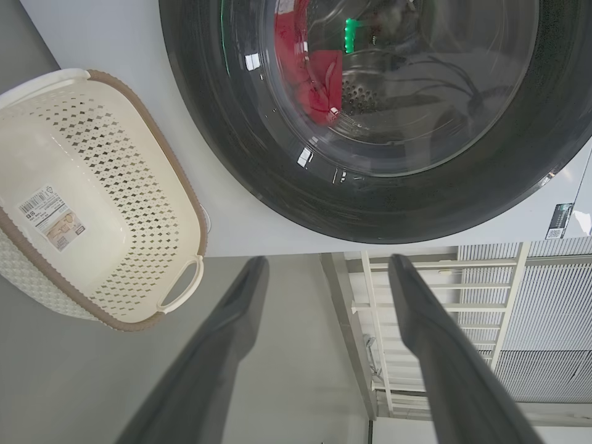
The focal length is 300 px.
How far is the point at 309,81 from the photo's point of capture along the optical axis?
16.35 inches

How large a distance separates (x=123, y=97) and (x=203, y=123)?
0.114 meters

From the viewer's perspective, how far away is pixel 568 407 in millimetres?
1883

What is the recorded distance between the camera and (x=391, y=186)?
1.265 ft

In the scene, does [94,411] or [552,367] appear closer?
[94,411]

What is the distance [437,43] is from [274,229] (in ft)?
1.171

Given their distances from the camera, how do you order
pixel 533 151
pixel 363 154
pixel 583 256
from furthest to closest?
1. pixel 583 256
2. pixel 363 154
3. pixel 533 151

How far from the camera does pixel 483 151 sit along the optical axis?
1.089 ft

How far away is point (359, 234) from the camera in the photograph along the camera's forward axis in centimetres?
41.9

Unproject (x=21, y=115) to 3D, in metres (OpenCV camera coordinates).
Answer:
(-0.322, -0.126, 0.366)

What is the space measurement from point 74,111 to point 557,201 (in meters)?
0.649

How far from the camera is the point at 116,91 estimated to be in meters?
0.379

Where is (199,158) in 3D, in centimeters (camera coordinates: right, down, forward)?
(-14.3, -9.4, 46.3)

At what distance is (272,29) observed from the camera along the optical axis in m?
0.353

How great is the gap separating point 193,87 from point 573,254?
1.628 m

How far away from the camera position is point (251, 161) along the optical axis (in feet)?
1.275

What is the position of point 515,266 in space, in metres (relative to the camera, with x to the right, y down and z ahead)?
(1.027, 0.210, 1.299)

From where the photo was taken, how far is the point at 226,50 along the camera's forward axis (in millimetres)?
332

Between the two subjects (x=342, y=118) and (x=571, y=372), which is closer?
(x=342, y=118)

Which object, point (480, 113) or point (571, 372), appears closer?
point (480, 113)

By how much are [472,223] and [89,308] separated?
0.436 metres

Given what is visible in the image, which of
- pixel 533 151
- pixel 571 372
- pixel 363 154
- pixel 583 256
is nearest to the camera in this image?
pixel 533 151

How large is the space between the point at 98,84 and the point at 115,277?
274 mm
